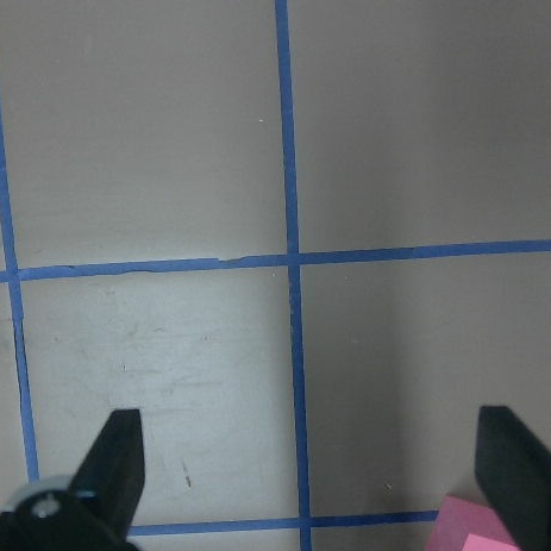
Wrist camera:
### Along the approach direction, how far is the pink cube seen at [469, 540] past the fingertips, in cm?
23.8 cm

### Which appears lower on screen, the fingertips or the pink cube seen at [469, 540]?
the pink cube seen at [469, 540]

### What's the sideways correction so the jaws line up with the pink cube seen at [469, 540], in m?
0.139 m to the right

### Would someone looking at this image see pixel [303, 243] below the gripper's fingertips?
no

